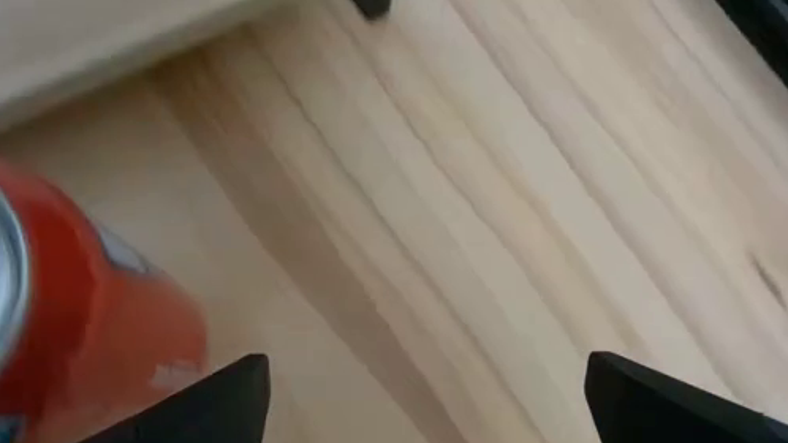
The gripper tips — how far from the red can in mm? Format: JSON -> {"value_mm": 76}
